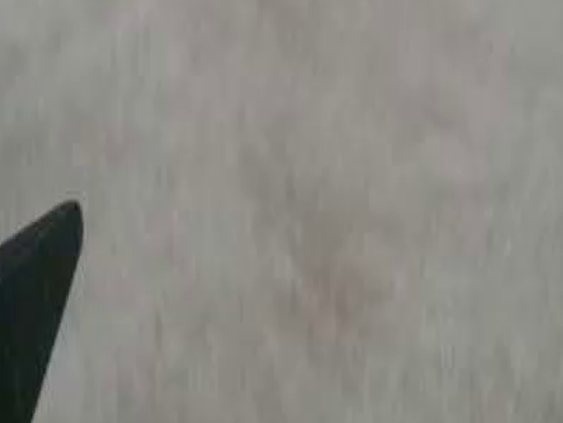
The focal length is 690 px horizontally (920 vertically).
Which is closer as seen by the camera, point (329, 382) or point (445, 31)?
point (329, 382)

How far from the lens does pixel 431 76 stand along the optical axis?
0.548 meters

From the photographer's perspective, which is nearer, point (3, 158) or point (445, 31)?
point (3, 158)

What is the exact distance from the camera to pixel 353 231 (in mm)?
442

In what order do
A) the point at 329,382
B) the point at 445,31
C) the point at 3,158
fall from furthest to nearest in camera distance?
the point at 445,31
the point at 3,158
the point at 329,382

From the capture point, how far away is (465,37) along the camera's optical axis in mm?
584

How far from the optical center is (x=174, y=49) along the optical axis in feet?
1.806

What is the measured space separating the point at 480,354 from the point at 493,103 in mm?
193

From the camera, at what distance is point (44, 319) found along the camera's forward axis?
12.0cm

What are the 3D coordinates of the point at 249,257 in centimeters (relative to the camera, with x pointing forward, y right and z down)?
(42.5, -1.9, 2.0)

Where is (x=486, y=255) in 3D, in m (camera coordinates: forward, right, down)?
(0.434, 0.129, 0.020)

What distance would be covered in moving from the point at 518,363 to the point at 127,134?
0.917 ft

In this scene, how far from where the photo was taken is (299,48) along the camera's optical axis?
559 millimetres

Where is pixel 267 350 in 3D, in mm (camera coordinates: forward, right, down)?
(386, -7, 56)

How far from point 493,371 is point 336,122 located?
183 mm

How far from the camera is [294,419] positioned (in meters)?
0.361

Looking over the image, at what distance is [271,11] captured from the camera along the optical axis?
23.34 inches

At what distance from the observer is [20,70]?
52.3cm

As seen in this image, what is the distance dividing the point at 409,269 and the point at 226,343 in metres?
0.118

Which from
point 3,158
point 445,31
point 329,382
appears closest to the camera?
point 329,382

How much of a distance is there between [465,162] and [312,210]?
11.9cm

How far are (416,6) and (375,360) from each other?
0.307m
